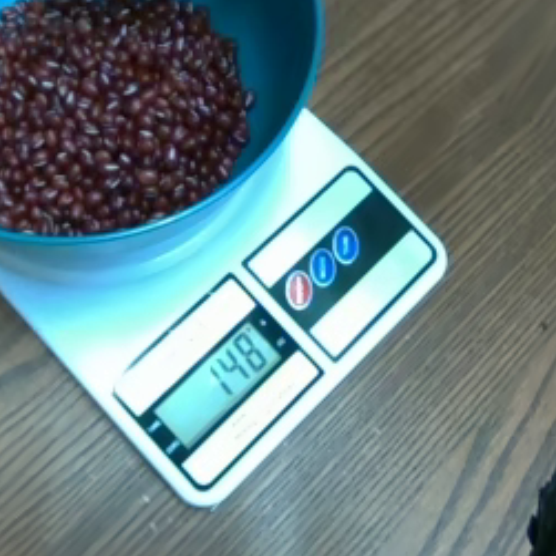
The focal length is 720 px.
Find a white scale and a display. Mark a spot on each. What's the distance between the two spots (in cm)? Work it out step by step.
White scale: pixel (207, 331), depth ~ 29.2 cm
Display: pixel (233, 368), depth ~ 28.9 cm
Gap in the image plane ~ 1.8 cm
Depth gap = 29.2 - 28.9 = 0.3 cm
Distance = sqrt(gap in the image plane**2 + depth gap**2) = sqrt(1.8**2 + 0.3**2) = 1.8 cm
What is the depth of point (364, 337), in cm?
29.8
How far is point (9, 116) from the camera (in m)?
0.28
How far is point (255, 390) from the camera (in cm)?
28.7
